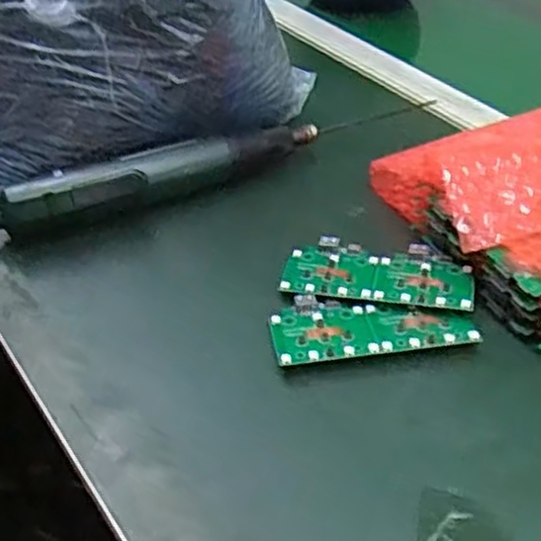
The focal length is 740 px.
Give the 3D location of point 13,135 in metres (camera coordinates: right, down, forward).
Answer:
(-0.193, -0.102, 0.543)

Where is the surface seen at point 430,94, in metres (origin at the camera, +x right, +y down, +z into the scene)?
(0.138, -0.153, 0.647)

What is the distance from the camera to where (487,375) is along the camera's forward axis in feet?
1.43

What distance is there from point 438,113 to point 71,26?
0.986 ft

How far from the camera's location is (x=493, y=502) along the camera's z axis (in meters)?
0.38

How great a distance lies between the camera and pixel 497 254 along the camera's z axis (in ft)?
1.48

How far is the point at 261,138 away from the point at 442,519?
1.016 ft

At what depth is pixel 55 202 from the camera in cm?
50.3

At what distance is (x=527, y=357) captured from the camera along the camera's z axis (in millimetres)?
443

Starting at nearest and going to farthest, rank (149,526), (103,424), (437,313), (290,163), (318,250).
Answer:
(149,526)
(103,424)
(437,313)
(318,250)
(290,163)

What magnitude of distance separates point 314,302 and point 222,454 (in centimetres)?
11.8

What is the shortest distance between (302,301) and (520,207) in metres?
0.14

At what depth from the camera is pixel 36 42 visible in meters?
0.52

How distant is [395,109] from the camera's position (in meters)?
0.62

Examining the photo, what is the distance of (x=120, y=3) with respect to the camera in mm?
504

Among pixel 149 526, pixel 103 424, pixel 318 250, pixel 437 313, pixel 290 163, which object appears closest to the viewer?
pixel 149 526

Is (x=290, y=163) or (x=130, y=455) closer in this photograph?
(x=130, y=455)

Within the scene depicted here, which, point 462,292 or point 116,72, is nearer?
point 462,292

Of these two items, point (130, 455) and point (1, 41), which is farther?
point (1, 41)

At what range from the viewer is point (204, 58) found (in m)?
0.53

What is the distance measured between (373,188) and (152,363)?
219mm

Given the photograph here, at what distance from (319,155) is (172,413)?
24.5 centimetres

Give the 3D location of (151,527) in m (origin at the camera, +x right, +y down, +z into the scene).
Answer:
(-0.059, 0.127, 0.365)
